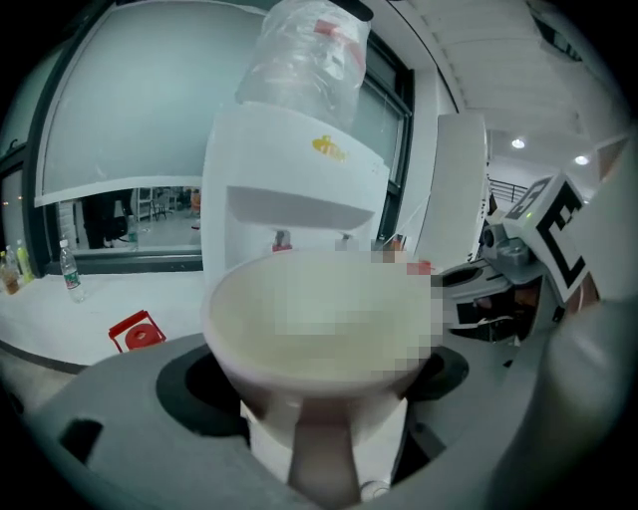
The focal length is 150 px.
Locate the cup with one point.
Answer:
(319, 320)

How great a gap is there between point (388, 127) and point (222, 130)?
4.964 ft

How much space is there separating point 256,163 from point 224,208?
58mm

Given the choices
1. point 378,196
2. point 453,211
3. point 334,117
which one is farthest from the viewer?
point 453,211

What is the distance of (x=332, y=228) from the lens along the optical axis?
0.260 metres

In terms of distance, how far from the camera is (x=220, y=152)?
0.117 m

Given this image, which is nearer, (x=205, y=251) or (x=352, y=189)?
(x=205, y=251)

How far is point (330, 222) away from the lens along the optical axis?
246 millimetres

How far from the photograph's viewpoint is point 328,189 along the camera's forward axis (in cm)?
19.4

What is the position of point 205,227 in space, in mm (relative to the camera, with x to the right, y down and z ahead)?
(-118, -28, 134)

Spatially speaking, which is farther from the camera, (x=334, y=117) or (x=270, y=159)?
(x=334, y=117)

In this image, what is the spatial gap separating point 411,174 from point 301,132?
144.4 centimetres

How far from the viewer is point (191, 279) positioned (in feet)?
1.690

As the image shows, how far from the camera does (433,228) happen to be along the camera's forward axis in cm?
106.0

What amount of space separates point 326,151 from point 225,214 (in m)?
0.145

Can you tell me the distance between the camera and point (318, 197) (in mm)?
191

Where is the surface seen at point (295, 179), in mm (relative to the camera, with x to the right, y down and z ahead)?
(-29, -89, 166)

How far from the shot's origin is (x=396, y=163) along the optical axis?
46.56 inches
